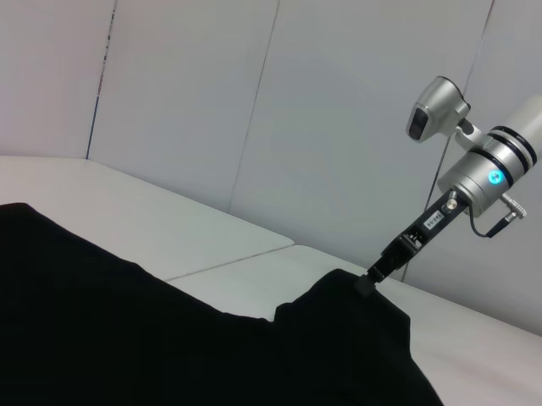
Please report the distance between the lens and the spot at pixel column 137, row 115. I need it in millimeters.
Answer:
1062 mm
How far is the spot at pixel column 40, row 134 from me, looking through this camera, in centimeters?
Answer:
101.8 cm
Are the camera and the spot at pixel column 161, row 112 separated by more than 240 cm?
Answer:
no
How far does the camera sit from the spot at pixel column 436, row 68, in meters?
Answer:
0.817 m
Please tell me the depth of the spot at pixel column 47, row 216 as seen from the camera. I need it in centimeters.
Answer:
72.6 cm
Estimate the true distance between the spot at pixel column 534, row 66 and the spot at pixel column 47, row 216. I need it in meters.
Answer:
0.732 m
